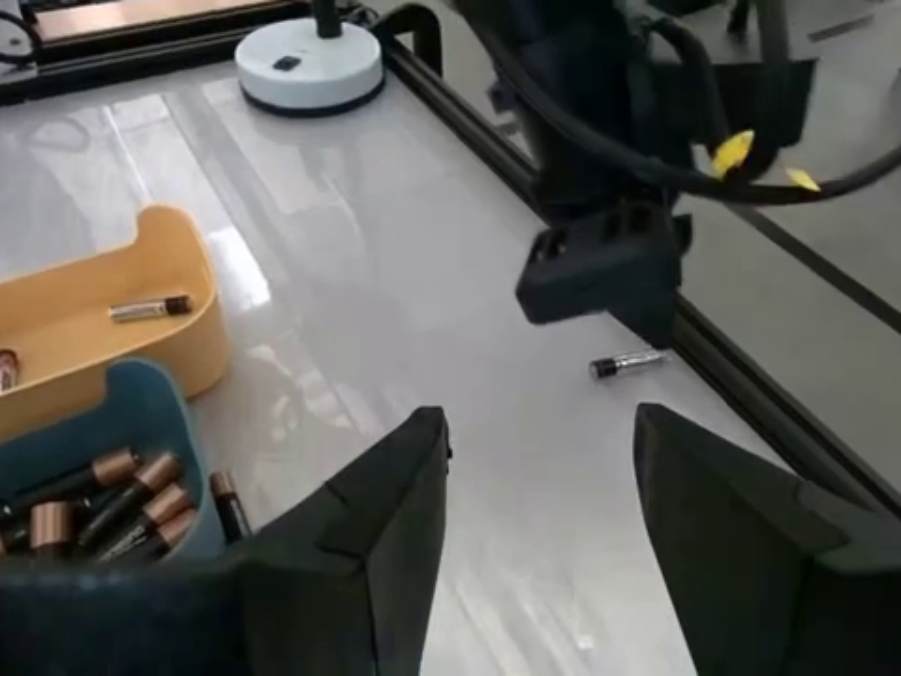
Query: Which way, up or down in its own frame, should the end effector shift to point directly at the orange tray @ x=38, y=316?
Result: down
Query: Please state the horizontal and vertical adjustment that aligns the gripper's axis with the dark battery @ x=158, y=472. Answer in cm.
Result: 16.1 cm to the left, then 10.1 cm down
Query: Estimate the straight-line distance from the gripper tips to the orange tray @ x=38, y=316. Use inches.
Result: 13.6 in
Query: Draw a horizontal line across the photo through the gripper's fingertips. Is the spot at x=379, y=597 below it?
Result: yes
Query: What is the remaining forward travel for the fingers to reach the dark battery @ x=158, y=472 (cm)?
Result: 14.3 cm
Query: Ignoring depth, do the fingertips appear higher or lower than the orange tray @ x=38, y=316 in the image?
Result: lower
